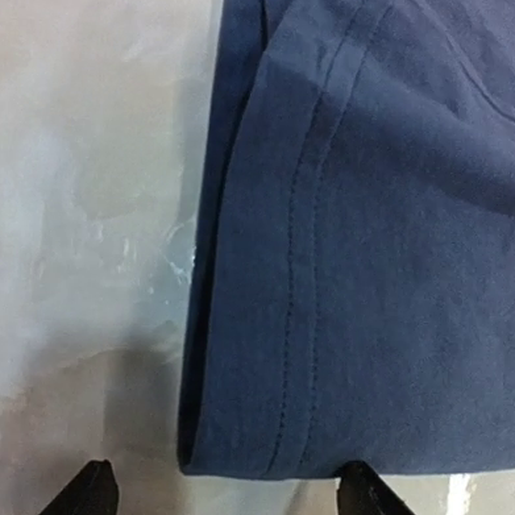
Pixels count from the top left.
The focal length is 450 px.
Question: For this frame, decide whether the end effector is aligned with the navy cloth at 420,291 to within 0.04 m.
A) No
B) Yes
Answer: A) No

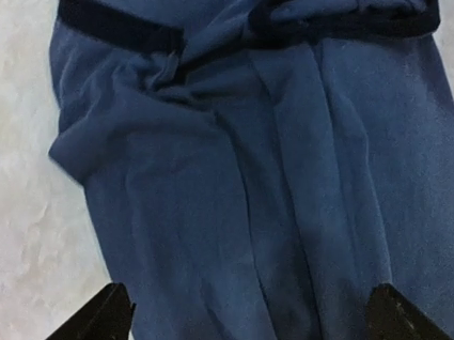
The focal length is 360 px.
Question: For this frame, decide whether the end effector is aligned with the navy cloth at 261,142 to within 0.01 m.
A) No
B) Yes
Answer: A) No

